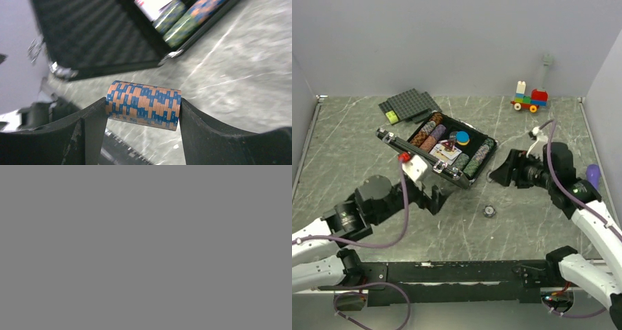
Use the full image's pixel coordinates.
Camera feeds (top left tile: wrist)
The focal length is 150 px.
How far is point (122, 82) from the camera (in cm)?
15.3
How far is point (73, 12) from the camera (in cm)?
29.7
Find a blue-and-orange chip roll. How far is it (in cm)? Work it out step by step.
Pixel: (143, 105)
Endpoints: (106, 98), (179, 111)
Apparent size = sqrt((179 - 106)^2 + (111 - 98)^2) = 74 px
Actual size: about 6.6 cm
Distance from the camera = focal length * actual size / apparent size = 150 * 6.6 / 74 = 13.4 cm
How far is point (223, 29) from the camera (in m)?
0.29
